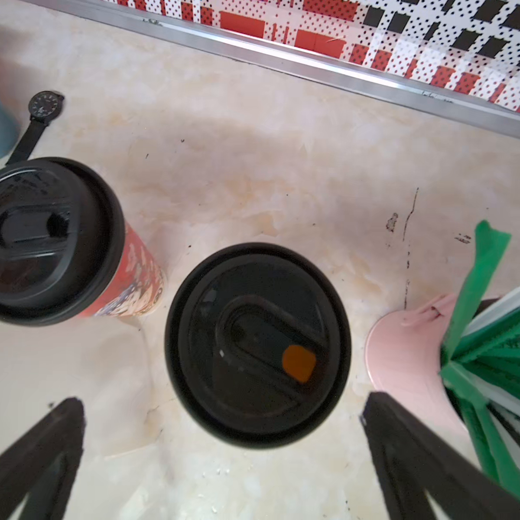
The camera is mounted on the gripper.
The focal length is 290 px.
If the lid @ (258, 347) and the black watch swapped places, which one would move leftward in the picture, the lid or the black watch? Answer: the lid
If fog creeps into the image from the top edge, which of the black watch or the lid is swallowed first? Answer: the black watch
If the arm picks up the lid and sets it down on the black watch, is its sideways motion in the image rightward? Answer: no
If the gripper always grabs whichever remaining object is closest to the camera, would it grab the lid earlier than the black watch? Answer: yes
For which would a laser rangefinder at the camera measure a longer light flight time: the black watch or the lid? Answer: the black watch
